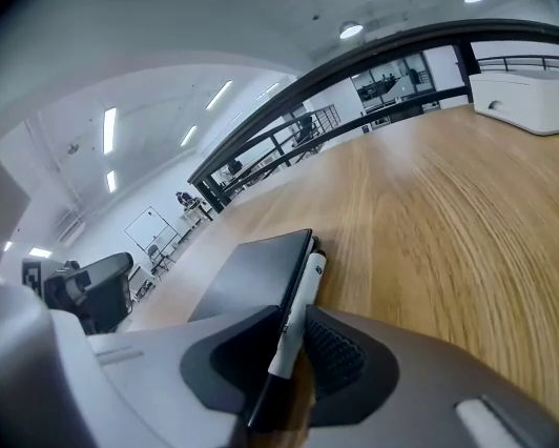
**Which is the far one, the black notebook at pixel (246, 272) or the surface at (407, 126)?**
That would be the surface at (407, 126).

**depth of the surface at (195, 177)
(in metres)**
The camera is 1.03 metres from the surface at (195, 177).

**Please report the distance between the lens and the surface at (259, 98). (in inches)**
Its depth is about 175 inches.

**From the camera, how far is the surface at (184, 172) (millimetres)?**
Looks like 5570 millimetres.

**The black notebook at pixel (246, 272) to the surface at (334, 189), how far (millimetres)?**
It's about 187 millimetres.

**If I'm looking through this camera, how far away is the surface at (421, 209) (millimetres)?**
Depth: 119 millimetres.

